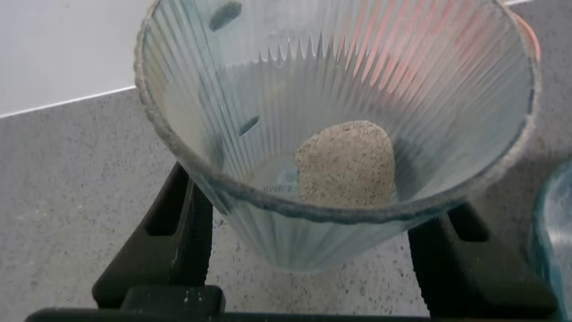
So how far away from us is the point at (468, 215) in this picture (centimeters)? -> Close to 8.4 cm.
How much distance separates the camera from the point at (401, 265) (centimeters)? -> Maybe 25.4 cm.
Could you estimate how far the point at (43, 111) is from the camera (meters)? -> The point at (43, 111) sits about 0.467 m away.
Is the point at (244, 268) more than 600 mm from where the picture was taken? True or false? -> false
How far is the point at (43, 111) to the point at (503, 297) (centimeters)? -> I'd say 60.5 cm.
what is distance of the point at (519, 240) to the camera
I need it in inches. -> Roughly 9.6 in.
